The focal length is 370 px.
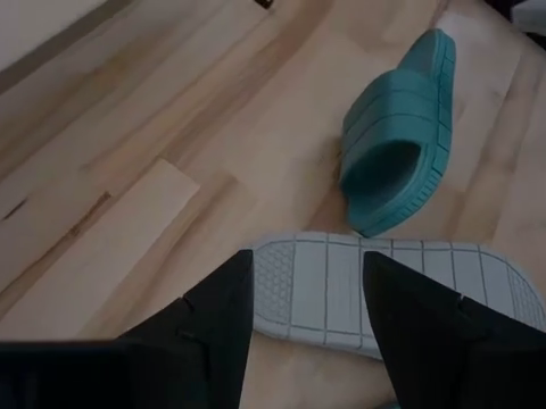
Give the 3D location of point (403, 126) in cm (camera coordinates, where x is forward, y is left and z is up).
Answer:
(27.8, -9.9, 5.9)

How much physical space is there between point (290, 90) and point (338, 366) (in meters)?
0.274

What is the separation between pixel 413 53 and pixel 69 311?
408 mm

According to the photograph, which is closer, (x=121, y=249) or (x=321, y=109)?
(x=121, y=249)

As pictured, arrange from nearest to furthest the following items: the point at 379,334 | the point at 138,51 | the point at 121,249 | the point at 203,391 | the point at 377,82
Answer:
1. the point at 203,391
2. the point at 379,334
3. the point at 121,249
4. the point at 377,82
5. the point at 138,51

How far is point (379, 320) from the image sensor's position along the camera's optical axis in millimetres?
92

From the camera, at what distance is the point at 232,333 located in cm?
7.7

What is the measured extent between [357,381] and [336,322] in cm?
7.8

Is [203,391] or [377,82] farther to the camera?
[377,82]

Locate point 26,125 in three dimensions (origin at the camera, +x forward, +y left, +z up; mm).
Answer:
(295, 198, 63)

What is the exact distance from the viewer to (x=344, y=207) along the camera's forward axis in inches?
14.19

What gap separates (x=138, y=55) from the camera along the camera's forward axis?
351 mm

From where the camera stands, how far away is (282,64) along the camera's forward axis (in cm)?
40.4

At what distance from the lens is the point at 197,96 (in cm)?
35.5

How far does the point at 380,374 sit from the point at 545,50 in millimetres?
603

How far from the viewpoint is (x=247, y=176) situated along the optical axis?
340mm

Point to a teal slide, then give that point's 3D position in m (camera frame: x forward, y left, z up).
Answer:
[398,143], at (0.278, -0.095, 0.046)

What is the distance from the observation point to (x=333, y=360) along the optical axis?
30.3 cm
